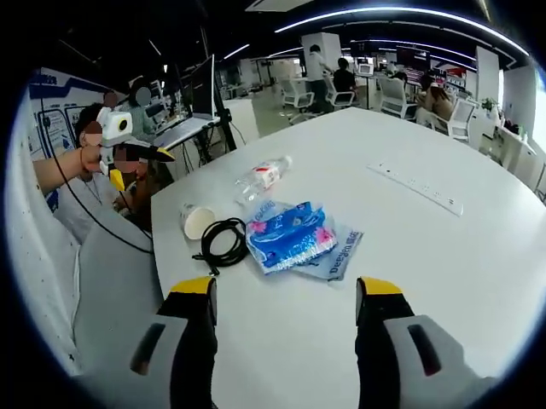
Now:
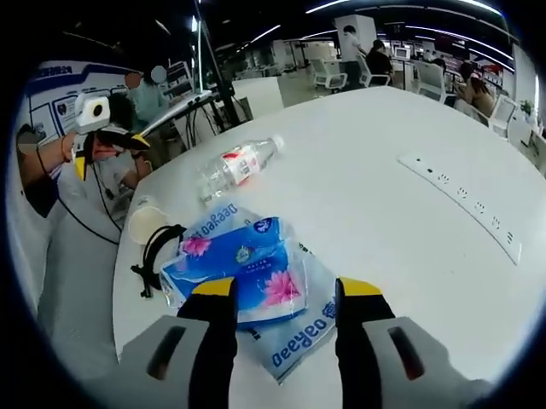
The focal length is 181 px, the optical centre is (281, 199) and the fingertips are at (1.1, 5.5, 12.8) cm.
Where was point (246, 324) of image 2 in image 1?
[309, 259]
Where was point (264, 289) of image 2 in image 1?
[314, 236]
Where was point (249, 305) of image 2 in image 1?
[308, 247]
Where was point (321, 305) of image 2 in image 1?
[344, 240]
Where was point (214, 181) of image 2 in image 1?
[253, 187]
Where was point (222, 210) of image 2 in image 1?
[266, 204]
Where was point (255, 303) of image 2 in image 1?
[311, 245]
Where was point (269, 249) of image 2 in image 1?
[312, 216]
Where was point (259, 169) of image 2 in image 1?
[279, 178]
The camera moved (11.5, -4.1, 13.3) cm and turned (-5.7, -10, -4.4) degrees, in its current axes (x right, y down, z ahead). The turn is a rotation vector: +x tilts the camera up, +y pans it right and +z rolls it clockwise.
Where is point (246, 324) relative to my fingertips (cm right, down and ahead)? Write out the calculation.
In image 1: (309, 259)
Lens distortion: too large to triangulate
Estimated depth ≈ 13.4 cm
Right of the camera ≈ -3.2 cm
Down from the camera ≈ 11.5 cm
From the fingertips = (right, down, depth) - fingertips = (-3.2, 11.5, 13.4) - (1.1, 5.5, 12.8) = (-4.3, 6.0, 0.6) cm
Is that point where the fingertips would close? no
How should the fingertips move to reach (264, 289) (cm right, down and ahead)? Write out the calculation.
In image 1: (314, 236)
Lens distortion: small
Corrected for the turn = (314, 236) rotated by (5.7, 10, 4.4) degrees = (345, 223)
Shift in x = 345 - 264 = 81 px
Pixels from centre = 345 - 281 = 64 px
Depth = (focal length × move right - pixels from centre × move ahead) / shift = (181 × 11.5 - 64 × 13.3) / 81 = (2081.5 - 851.2) / 81 = 1230.3 / 81 = 15.2 cm
Right of the camera ≈ -1.6 cm
Down from the camera ≈ 8.4 cm
From the fingertips = (right, down, depth) - fingertips = (-1.6, 8.4, 15.2) - (1.1, 5.5, 12.8) = (-2.7, 2.9, 2.4) cm
Is that point where the fingertips would close? no
